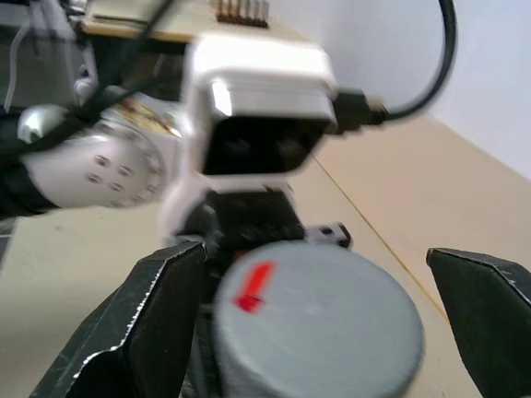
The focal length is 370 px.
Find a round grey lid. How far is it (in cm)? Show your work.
Pixel: (318, 331)
Edges: (215, 313), (421, 339)
Size in the image = √((421 − 215)² + (339 − 313)²) = 208 px
True size ≈ 4.9 cm
Distance from the camera = focal length × true size / size in the image = 370 × 4.9 / 208 = 8.7 cm
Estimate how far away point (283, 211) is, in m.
0.149
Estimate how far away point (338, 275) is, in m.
0.096
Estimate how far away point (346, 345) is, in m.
0.082
